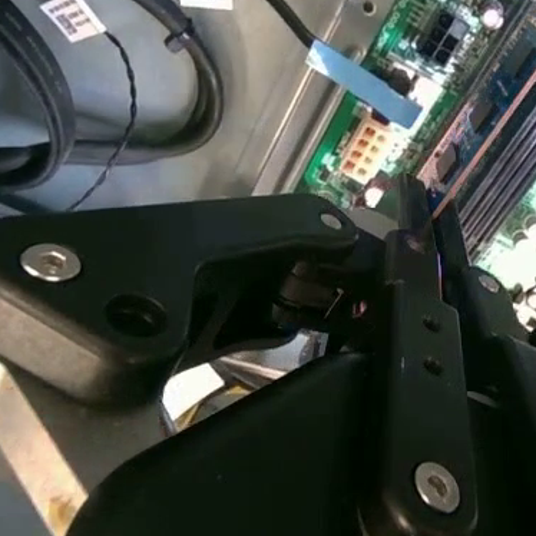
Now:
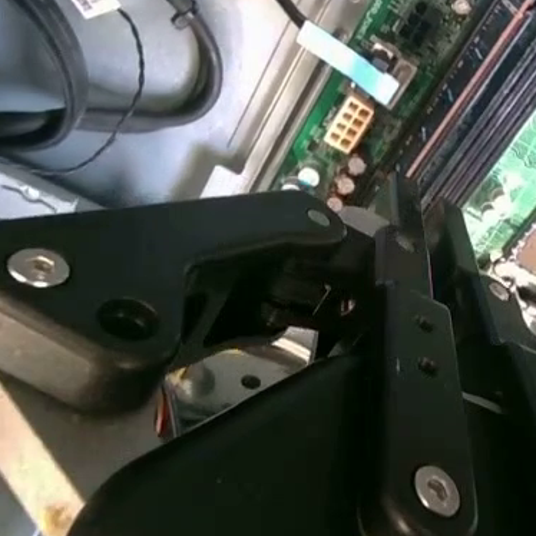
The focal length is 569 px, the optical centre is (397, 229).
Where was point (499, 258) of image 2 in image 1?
[532, 288]
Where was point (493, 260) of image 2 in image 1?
[526, 290]
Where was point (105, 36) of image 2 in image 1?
[92, 62]
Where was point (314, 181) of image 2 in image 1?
hidden
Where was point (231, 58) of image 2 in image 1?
[233, 81]
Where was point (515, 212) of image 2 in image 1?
out of view
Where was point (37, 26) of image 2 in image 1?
[13, 57]
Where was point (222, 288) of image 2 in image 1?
on the gripper
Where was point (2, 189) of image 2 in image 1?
out of view
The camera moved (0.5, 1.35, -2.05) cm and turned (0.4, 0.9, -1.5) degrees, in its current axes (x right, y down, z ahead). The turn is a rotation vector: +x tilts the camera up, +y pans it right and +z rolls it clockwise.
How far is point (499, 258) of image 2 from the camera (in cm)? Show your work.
Same point in image 1: (532, 288)
Lens distortion: small
Without the rotation = (532, 288) rotated by (-0.4, -0.9, 1.5) degrees = (521, 295)
Disparity in y = 295 - 258 = 37 px
Pixels from centre = 295 - 229 = 66 px
Depth = (focal length × move down - pixels from centre × move ahead) / disparity = (569 × 1.35 - 66 × (-2.05)) / 37 = (768.15 - (-135.3)) / 37 = 903.45 / 37 = 24.4 cm
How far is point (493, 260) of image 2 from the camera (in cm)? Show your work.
Same point in image 1: (526, 290)
Lens distortion: small
Without the rotation = (526, 290) rotated by (-0.4, -0.9, 1.5) degrees = (515, 297)
Disparity in y = 297 - 260 = 37 px
Pixels from centre = 297 - 229 = 68 px
Depth = (focal length × move down - pixels from centre × move ahead) / disparity = (569 × 1.35 - 68 × (-2.05)) / 37 = (768.15 - (-139.4)) / 37 = 907.55 / 37 = 24.5 cm
